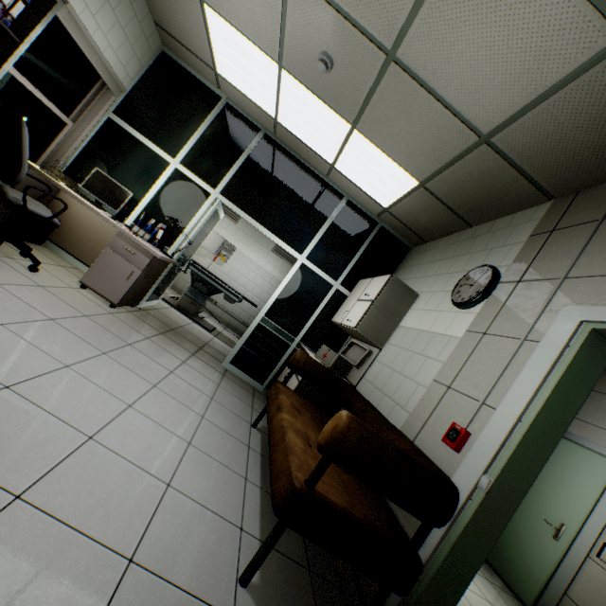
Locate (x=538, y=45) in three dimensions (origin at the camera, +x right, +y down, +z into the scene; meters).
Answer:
(1.37, -1.49, 1.76)

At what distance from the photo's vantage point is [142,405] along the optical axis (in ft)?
7.40

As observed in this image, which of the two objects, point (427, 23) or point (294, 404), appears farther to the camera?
point (294, 404)

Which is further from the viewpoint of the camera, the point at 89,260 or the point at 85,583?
the point at 89,260

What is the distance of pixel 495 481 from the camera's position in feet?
5.09

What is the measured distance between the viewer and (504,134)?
92.7 inches

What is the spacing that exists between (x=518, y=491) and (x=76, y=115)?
6.02 metres

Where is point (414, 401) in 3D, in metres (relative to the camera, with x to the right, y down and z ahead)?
(0.92, 0.81, 2.49)

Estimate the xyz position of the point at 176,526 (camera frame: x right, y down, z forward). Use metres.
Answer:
(-0.63, 1.11, 1.50)

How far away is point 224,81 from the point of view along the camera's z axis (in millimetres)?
4191

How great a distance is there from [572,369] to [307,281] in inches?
137

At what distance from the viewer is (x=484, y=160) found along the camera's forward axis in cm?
267

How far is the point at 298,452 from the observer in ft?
5.91

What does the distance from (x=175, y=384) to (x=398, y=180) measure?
3388 millimetres

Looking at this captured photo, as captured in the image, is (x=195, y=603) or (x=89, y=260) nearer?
(x=195, y=603)

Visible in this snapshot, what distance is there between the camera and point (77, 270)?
4.15 meters

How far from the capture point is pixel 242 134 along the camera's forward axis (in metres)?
4.57

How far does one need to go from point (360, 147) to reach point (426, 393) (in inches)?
112

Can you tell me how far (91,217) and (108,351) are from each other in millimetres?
2523

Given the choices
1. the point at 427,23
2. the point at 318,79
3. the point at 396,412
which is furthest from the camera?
the point at 318,79

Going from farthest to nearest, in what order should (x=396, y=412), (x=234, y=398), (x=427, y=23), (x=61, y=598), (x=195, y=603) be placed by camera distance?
(x=234, y=398) → (x=396, y=412) → (x=427, y=23) → (x=195, y=603) → (x=61, y=598)

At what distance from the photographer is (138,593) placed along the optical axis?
1.14 metres

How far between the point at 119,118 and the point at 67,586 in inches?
204
